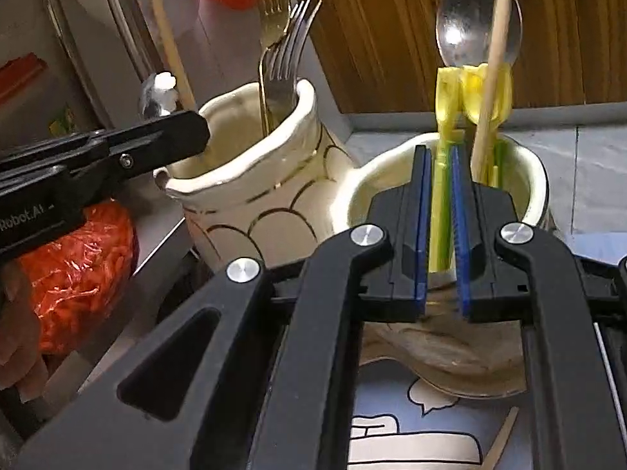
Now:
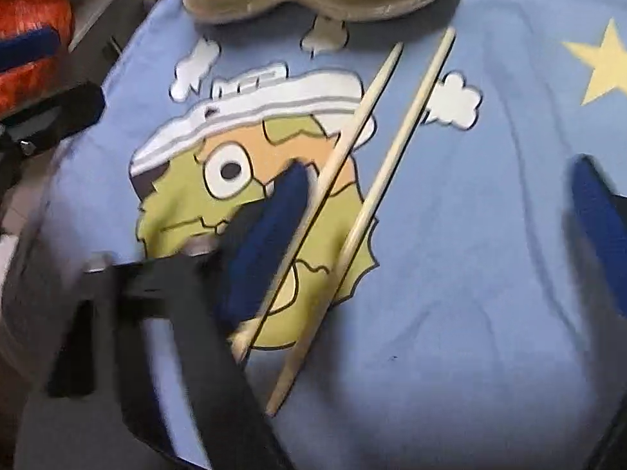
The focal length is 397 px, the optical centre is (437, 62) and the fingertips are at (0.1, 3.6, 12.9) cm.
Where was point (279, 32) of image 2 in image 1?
[383, 383]
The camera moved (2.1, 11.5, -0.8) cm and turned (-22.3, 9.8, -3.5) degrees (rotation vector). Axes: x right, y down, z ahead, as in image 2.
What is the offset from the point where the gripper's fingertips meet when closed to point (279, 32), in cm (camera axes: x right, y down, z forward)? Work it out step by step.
In image 1: (383, 383)
Lens distortion: too large to triangulate
Depth by eye ≈ 22.1 cm
Right of the camera ≈ -9.3 cm
Down from the camera ≈ -1.8 cm
From the fingertips = (right, down, depth) - fingertips = (-9.3, -1.8, 22.1) - (0.1, 3.6, 12.9) = (-9.4, -5.4, 9.2) cm
Between the fingers? no
